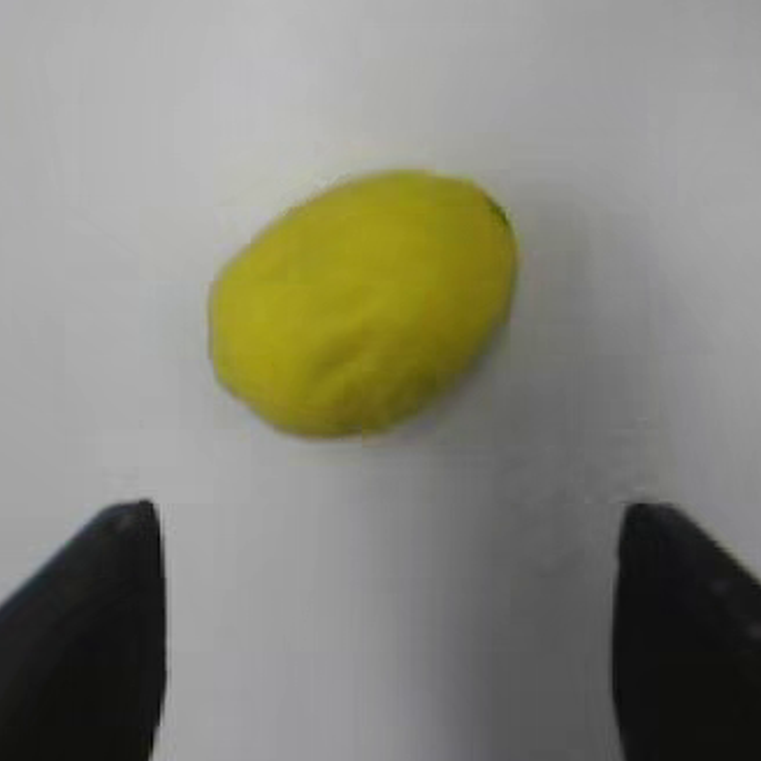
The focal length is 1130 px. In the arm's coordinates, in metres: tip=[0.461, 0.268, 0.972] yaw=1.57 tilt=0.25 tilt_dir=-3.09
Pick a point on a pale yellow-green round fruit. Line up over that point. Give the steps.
Pale yellow-green round fruit: pixel (363, 302)
Where the gripper would land: (387, 342)
Offset right in the picture ≈ -0.006 m
Offset up in the picture ≈ 0.010 m
Picture right, in the arm's axes = (cos(yaw), sin(yaw)) = (cos(1.57), sin(1.57)) = (0.001, 1.000)
Picture up, in the arm's axes = (-sin(yaw), cos(yaw)) = (-1.000, 0.001)
Move = offset right × picture right + offset up × picture up = -0.006 × (0.001, 1.000) + 0.010 × (-1.000, 0.001) = (-0.010, -0.006) m
Goal = tip + move = (0.461, 0.268) + (-0.010, -0.006) = (0.451, 0.262) m
Distance to move = √((-0.010)² + (-0.006)²) = 0.012 m
Lined up to begin with (within 0.02 m)? 0.012 < 0.02, so yes
